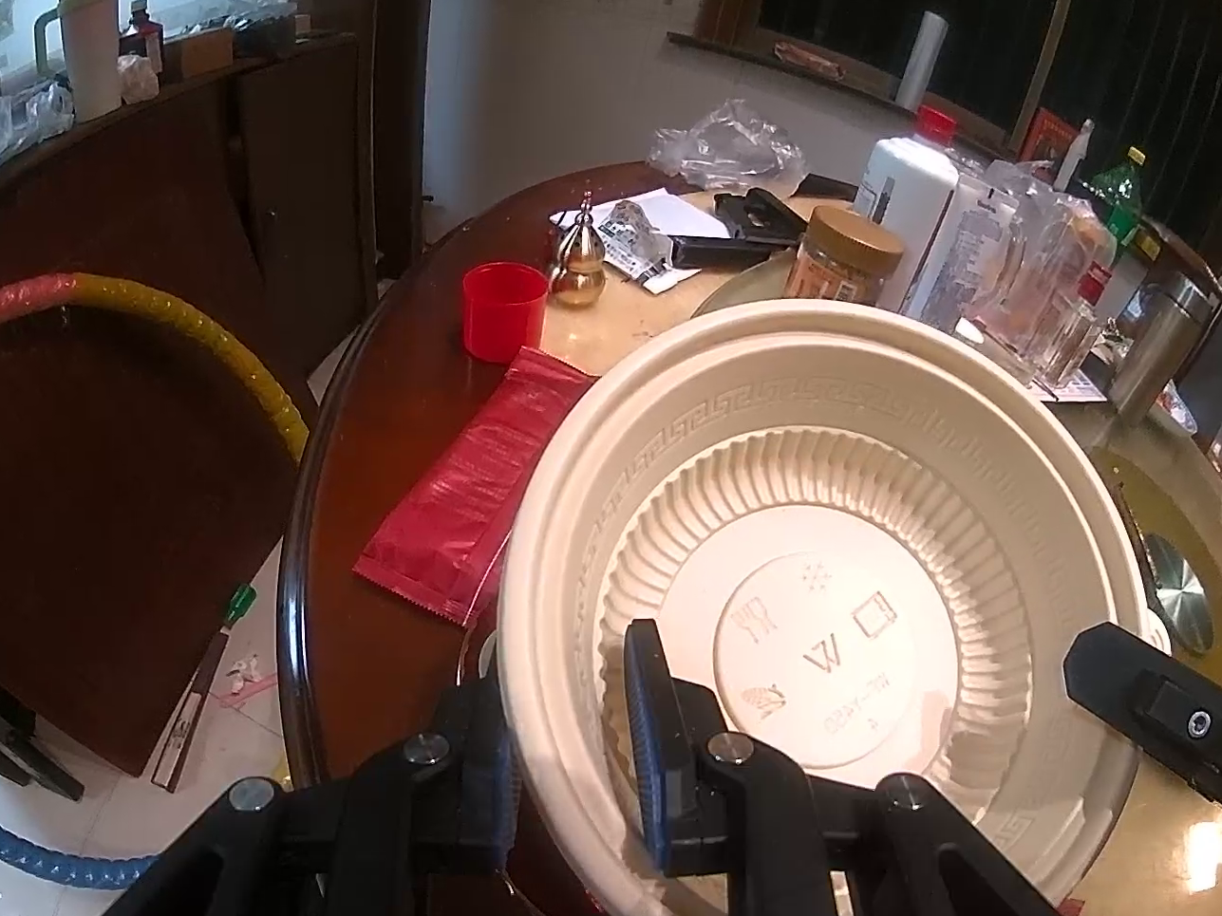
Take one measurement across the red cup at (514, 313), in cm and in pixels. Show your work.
Physical span ≈ 4.8 cm
Opposite edges: (463, 312), (544, 314)
Span in pixels = √((544 - 463)² + (314 - 312)²) = 81 px
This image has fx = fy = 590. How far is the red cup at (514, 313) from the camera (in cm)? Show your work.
Depth = focal length × physical span / span in pixels = 590 × 4.8 / 81 = 35.0 cm
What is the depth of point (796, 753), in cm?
11.8
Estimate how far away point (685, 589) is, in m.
0.136
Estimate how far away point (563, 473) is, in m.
0.103
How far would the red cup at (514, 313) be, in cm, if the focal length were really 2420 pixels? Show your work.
Depth = focal length × physical span / span in pixels = 2420 × 4.8 / 81 = 143.4 cm
